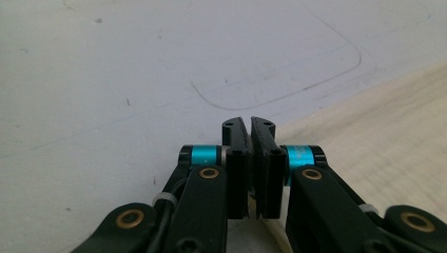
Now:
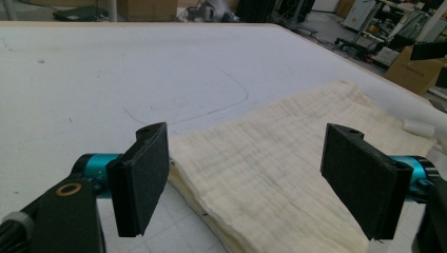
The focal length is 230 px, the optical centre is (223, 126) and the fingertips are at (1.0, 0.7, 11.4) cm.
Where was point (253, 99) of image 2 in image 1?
[370, 64]
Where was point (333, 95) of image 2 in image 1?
out of view
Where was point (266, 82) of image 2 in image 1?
[388, 36]
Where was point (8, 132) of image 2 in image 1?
[63, 120]
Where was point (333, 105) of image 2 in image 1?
out of view
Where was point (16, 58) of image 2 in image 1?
[74, 18]
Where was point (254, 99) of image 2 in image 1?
[372, 64]
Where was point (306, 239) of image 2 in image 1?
out of view
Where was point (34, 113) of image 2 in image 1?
[89, 92]
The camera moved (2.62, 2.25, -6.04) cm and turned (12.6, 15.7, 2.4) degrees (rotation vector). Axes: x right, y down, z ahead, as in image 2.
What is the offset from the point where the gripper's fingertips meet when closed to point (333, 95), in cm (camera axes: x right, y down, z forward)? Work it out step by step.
Same point in image 1: out of view, so can't triangulate
Estimated depth ≈ 31.4 cm
Right of the camera = (x - centre x) × depth / focal length = (333 - 223) × 31.4 / 230 = 15.0 cm
Down from the camera = (y - centre y) × depth / focal length = (95 - 126) × 31.4 / 230 = -4.2 cm
From the fingertips = (right, down, depth) - fingertips = (15.0, -4.2, 31.4) - (1.0, 0.7, 11.4) = (14.0, -4.9, 20.0) cm
Between the fingers? no
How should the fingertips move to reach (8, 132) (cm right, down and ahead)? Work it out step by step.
Same point in image 1: (63, 120)
Lens distortion: small
Without the rotation = (63, 120) rotated by (-12.6, -15.7, -2.4) degrees = (-62, 188)
Parallax in x = -62 - 8 = -70 px
Pixels from centre = -62 - 223 = -285 px
Depth = (focal length × move right - pixels from centre × move ahead) / parallax = (230 × 2.62 - (-285) × (-6.04)) / (-70) = (602.6 - 1721.4) / (-70) = -1118.8 / (-70) = 16.0 cm
Right of the camera = (x - centre x) × depth / focal length = (8 - 223) × 16.0 / 230 = -15.0 cm
Down from the camera = (y - centre y) × depth / focal length = (132 - 126) × 16.0 / 230 = 0.4 cm
From the fingertips = (right, down, depth) - fingertips = (-15.0, 0.4, 16.0) - (1.0, 0.7, 11.4) = (-16.0, -0.3, 4.6) cm
Between the fingers? no
